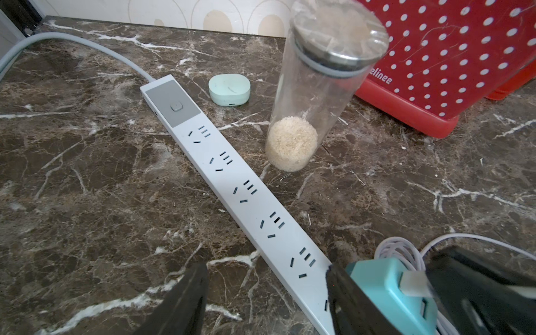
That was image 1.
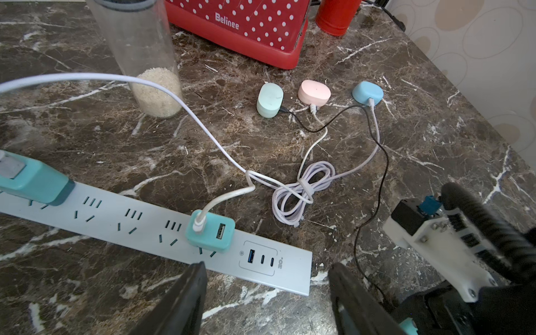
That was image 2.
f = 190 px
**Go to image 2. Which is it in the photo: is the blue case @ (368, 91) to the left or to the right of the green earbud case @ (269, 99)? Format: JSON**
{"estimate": "right"}

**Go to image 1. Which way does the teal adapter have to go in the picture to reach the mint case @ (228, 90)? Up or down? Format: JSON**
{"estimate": "up"}

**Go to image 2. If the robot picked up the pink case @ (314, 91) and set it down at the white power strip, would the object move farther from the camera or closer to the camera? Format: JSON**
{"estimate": "closer"}

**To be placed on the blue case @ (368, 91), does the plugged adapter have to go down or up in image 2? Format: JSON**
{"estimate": "up"}

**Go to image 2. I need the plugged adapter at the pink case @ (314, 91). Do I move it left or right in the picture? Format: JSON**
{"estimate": "right"}

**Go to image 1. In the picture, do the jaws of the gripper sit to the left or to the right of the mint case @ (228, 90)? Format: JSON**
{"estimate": "right"}

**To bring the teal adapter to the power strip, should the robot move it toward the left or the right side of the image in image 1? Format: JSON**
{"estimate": "left"}

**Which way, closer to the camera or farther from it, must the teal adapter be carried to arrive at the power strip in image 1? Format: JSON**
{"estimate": "farther"}

